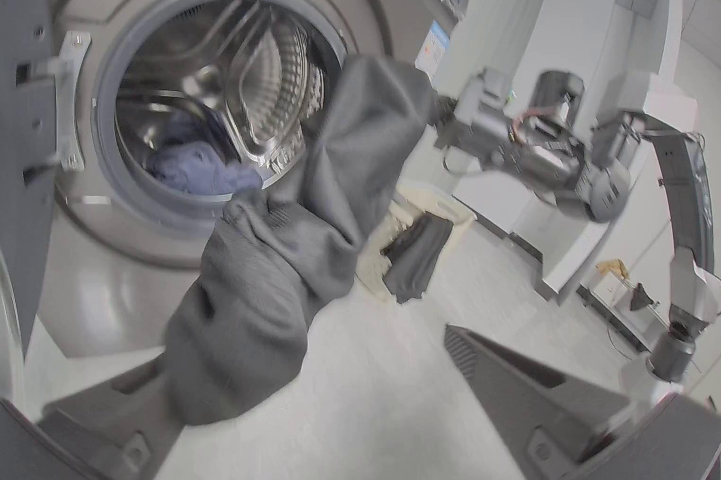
The width of the dark cloth is 0.148 m.
